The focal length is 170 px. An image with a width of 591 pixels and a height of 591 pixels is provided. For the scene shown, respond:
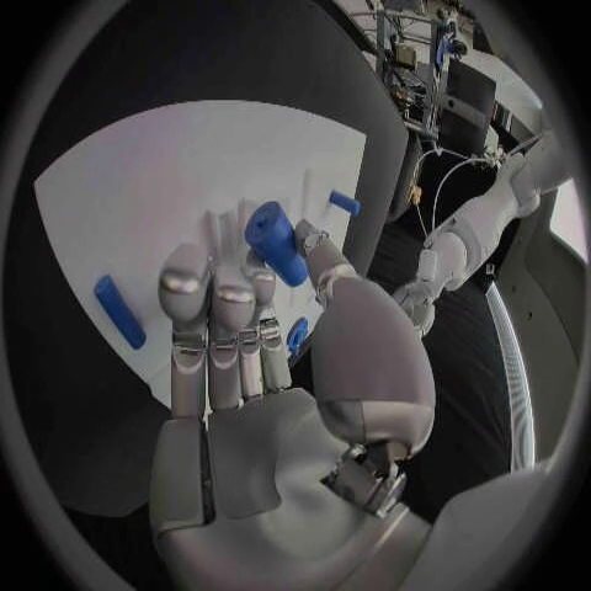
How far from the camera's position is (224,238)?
138 millimetres

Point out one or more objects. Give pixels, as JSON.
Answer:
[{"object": "blue bar", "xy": [118, 312]}, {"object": "blue cylinder", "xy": [275, 241]}]

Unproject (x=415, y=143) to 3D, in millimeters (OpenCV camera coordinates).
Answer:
(932, -903, 814)

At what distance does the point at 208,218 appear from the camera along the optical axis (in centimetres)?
11.9

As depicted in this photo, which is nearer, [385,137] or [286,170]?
[286,170]

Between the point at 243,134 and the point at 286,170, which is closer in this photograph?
the point at 243,134

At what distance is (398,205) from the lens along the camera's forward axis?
3.618ft

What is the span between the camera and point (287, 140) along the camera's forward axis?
13.7 centimetres

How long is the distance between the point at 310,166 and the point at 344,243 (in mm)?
209

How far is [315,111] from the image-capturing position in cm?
14.1

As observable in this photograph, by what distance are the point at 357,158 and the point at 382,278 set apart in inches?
51.78

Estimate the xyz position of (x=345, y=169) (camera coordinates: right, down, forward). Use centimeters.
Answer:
(8.7, -16.0, 22.6)

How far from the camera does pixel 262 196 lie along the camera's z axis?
5.84 inches

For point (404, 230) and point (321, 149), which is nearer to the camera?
point (321, 149)

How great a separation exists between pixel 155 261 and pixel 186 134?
3.02 inches

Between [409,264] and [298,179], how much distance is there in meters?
2.001

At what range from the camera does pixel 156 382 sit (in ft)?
0.440

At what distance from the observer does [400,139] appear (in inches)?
14.52
